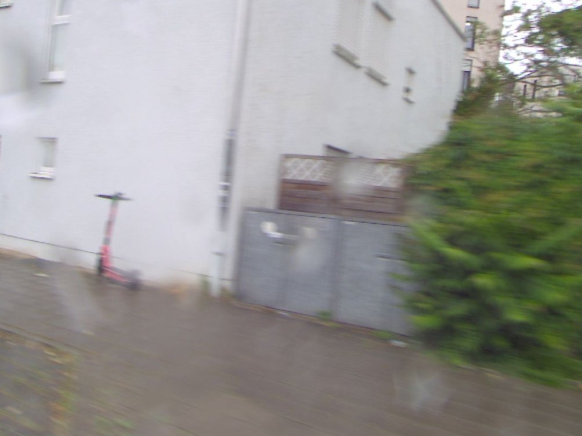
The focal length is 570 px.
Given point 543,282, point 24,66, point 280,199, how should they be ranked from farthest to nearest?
point 24,66
point 280,199
point 543,282

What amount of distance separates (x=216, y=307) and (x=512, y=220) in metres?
3.74

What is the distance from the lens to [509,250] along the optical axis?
17.7 ft

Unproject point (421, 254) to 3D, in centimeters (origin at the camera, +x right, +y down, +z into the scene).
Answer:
(140, 38, 624)

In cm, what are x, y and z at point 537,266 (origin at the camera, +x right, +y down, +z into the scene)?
(210, 40, 503)

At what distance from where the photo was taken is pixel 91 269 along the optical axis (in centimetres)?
891

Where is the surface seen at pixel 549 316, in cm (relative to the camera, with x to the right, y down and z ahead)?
(247, 91, 560)

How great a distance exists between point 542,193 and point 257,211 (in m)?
3.42

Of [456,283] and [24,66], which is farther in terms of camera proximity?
[24,66]

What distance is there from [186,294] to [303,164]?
106 inches

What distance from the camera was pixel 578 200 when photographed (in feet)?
17.6

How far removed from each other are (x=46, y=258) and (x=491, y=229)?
23.7 feet

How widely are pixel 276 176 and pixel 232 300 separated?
1.90 m

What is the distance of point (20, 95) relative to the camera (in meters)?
9.94

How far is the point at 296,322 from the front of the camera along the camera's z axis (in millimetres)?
6728

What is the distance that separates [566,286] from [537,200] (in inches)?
31.6

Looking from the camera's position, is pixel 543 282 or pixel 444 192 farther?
pixel 444 192

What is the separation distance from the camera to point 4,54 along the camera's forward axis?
1021 cm

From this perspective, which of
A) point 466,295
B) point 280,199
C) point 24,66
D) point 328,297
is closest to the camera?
point 466,295

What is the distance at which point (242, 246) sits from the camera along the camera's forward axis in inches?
301

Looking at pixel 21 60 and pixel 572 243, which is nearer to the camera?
pixel 572 243

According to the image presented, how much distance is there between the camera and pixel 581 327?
5761 mm

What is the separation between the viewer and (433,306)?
5692 millimetres
